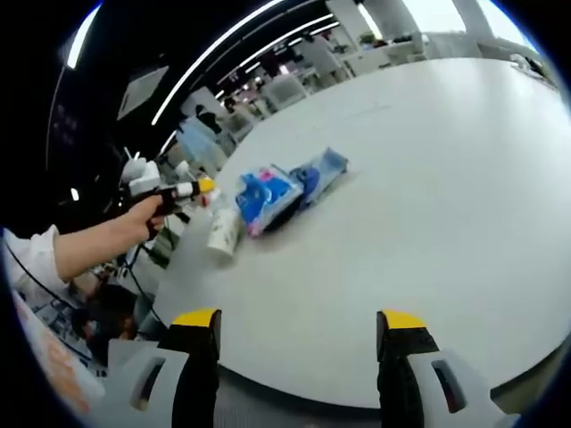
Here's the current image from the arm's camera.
**Question:** Please give distance of the blue pack near <266, 197> from the surface at <357, 193>. I need it in mm.
**Answer:** 135

**Question:** Report the depth value at the surface at <227, 176>. I need it in mm.
**Answer:** 702

**Question:** Can you measure the surface at <429, 160> to the surface at <160, 113> (mm)?
**Answer:** 5466

**Question:** For this image, is the blue pack near <266, 197> less than 200 mm away from the camera? (Y/N)
**Answer:** N.

**Question:** From where this photo was taken, how far away is the surface at <160, 113> (mm)?
**Answer:** 3300

**Question:** Depth of the surface at <174, 327> from the viewer (mm)?
**Answer:** 68

**Question:** Check whether the surface at <429, 160> lies at a greater depth than the surface at <359, 75>. (Y/N)
**Answer:** N.

